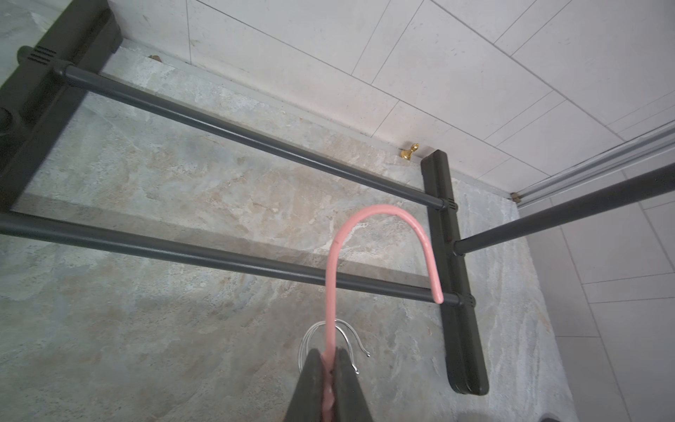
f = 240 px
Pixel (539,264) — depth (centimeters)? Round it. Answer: Approx. 56 centimeters
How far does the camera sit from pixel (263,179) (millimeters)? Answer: Approx. 313 millimeters
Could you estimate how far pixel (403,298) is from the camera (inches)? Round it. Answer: Approx. 13 inches
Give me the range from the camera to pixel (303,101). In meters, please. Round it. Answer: Approx. 0.39 meters
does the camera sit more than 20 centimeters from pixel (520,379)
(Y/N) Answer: Y
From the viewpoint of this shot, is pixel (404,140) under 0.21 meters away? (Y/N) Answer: N
